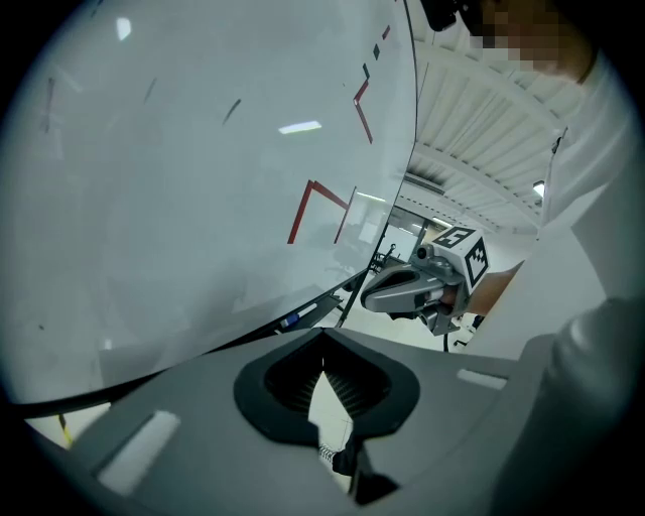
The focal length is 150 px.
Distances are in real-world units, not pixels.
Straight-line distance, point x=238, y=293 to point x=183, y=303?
5.6 centimeters
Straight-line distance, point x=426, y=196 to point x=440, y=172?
101.7 centimeters
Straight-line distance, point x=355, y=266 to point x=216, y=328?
52.7 centimeters
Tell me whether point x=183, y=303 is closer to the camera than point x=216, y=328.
yes
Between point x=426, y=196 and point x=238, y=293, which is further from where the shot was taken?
point x=426, y=196
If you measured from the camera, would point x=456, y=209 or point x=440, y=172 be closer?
point x=440, y=172
